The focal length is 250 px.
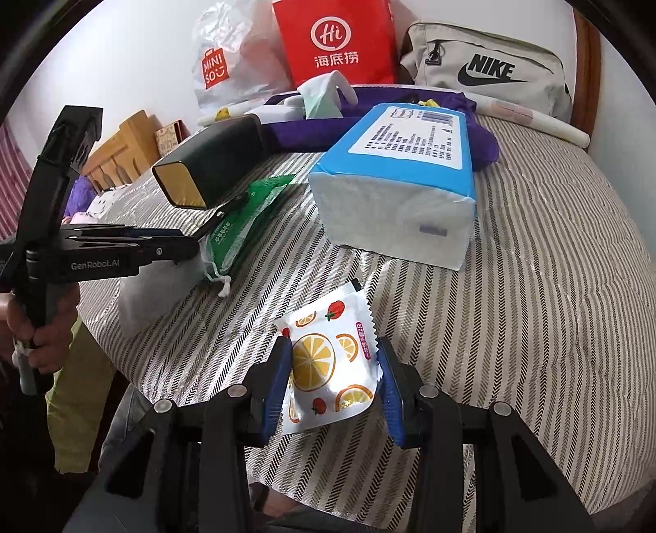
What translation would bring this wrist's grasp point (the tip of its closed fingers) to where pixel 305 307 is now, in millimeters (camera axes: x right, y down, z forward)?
(-16, -21, 4)

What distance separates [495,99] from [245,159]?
0.426m

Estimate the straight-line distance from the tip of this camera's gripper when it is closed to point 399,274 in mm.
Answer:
59

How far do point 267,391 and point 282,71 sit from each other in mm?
641

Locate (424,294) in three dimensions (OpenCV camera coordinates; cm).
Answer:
(5.3, 0.9, 14.0)

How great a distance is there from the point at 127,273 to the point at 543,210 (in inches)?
12.84

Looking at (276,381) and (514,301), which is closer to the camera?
(276,381)

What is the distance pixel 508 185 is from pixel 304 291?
218mm

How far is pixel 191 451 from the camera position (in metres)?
0.061

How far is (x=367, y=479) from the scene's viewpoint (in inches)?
3.42

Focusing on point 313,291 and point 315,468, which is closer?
point 315,468

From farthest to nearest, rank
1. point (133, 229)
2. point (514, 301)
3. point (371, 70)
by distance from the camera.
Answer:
point (371, 70), point (133, 229), point (514, 301)

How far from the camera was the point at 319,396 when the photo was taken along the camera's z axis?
0.105m

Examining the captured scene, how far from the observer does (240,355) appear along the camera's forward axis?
134 millimetres

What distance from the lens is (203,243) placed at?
7.29 inches

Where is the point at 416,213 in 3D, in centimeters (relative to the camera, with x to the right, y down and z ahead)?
(4.2, -3.3, 12.0)

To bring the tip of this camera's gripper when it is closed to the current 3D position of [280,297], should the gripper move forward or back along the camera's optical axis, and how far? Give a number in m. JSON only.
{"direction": "forward", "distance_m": 0.024}

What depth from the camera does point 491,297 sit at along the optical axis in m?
0.130

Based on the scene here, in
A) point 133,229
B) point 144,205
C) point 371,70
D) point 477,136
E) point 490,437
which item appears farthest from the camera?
point 371,70

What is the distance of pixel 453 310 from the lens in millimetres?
131

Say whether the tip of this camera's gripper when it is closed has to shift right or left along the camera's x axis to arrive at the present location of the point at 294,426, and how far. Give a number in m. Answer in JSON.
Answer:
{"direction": "left", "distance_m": 0.020}

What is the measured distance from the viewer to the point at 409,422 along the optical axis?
67mm

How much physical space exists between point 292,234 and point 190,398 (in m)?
0.135

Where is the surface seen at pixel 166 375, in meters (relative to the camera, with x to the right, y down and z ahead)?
(-0.109, 0.064, 0.130)

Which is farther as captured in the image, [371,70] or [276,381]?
[371,70]

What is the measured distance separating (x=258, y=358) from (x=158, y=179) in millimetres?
246

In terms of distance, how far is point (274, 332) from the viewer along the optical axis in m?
0.140
